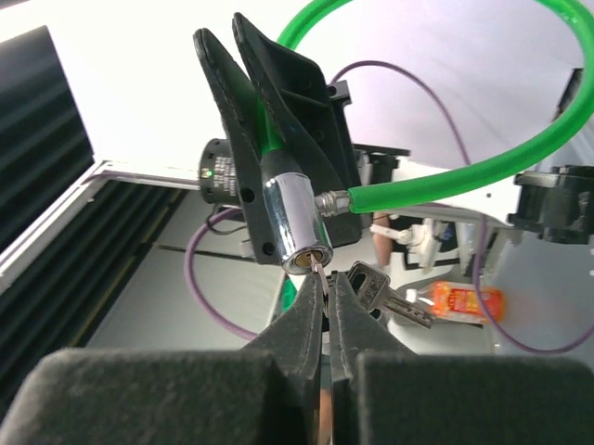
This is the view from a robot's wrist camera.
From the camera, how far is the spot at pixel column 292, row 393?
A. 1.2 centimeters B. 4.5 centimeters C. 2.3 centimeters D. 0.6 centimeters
B.
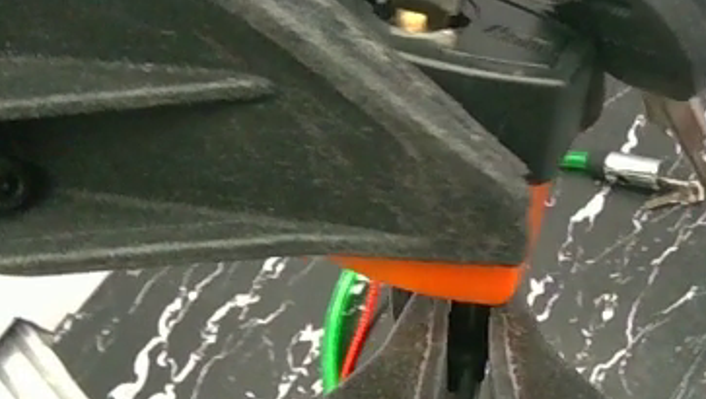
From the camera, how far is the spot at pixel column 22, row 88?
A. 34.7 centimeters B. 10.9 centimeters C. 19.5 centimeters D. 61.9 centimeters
B.
